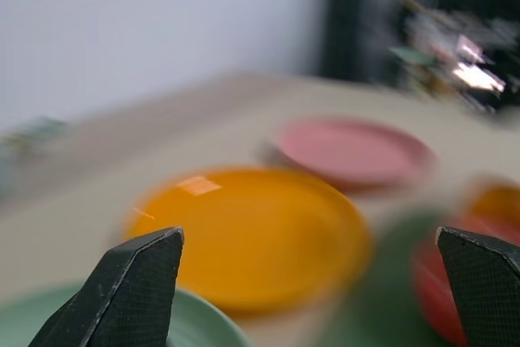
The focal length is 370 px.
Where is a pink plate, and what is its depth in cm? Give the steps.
Pixel: (389, 160)
Edge pixels: (280, 144), (427, 165)
Size in the image = √((427 - 280)² + (165 - 144)²) = 148 px
True size ≈ 17.8 cm
Depth = focal length · true size / size in the image = 370 · 17.8 / 148 = 44.5 cm
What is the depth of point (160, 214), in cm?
32.2
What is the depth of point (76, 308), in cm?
6.2
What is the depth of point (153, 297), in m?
0.080
